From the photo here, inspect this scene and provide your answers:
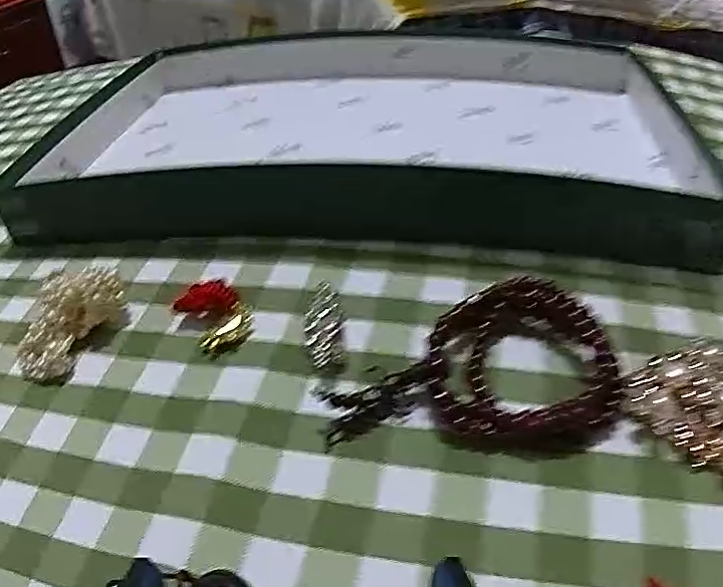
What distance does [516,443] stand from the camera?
16.8 centimetres

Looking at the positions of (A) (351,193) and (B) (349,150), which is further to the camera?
(B) (349,150)

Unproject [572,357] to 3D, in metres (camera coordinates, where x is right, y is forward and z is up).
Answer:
(0.069, 0.195, -0.019)

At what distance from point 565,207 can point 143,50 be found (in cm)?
140.3

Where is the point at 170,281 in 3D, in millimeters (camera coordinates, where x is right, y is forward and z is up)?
(-75, 239, 6)

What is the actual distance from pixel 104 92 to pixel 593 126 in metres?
0.295

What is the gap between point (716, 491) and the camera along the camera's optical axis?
15.1 cm

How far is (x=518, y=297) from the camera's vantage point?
0.663ft

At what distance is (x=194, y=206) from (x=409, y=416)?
132mm

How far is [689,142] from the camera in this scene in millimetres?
268

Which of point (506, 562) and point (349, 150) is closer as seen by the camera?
point (506, 562)

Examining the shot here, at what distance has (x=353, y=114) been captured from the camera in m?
0.358

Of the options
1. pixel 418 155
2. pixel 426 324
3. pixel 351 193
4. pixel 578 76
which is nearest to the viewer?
pixel 426 324

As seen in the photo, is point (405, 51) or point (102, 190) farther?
point (405, 51)

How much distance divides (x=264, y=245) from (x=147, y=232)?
5.6 cm

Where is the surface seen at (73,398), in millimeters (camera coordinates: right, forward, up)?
(-97, 191, -33)

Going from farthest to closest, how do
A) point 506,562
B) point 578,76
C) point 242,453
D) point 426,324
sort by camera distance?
point 578,76 > point 426,324 > point 242,453 > point 506,562

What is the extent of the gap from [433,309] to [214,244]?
10.0 cm

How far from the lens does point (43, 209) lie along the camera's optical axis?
0.851ft

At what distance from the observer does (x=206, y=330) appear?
0.703 ft

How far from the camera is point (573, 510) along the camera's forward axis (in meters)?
0.150

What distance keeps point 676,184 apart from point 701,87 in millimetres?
278

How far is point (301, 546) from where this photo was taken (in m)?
0.145
